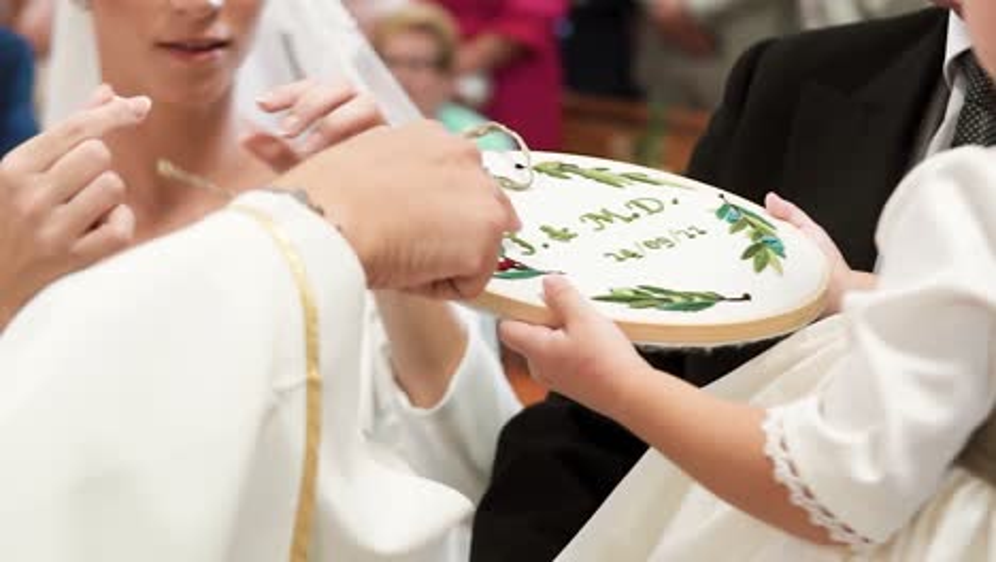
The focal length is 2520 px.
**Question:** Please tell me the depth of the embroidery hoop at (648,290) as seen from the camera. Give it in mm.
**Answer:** ~1522 millimeters

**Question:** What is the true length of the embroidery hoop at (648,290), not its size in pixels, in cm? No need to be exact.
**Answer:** ~22 centimeters

